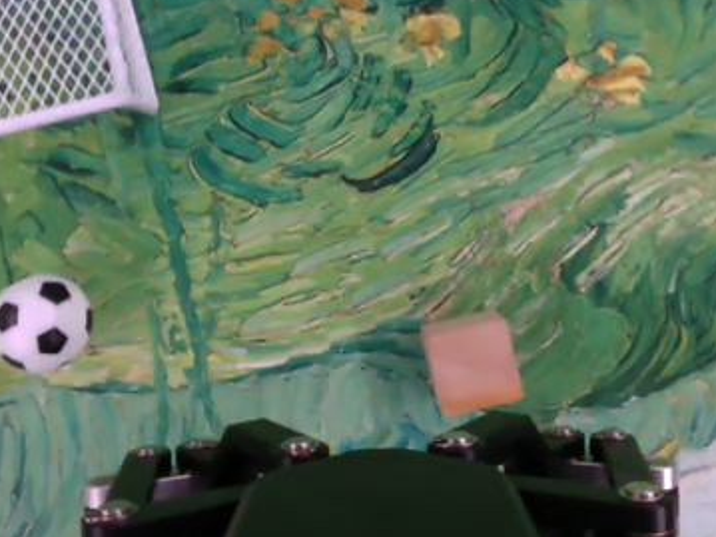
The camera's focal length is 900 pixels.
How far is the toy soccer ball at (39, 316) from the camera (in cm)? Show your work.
True size ≈ 3.4 cm
Edges: (39, 276), (39, 372)
Size in the image = 372 - 276 = 96 px
Distance = focal length · true size / size in the image = 900 · 3.4 / 96 = 31.9 cm
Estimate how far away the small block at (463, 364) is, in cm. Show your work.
True size ≈ 3.1 cm
Edges: (431, 372), (513, 354)
Size in the image = √((513 - 431)² + (372 - 354)²) = 84 px
Distance = focal length · true size / size in the image = 900 · 3.1 / 84 = 33.2 cm
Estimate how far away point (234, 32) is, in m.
0.354
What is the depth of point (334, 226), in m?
0.356
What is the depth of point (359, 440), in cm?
35.6
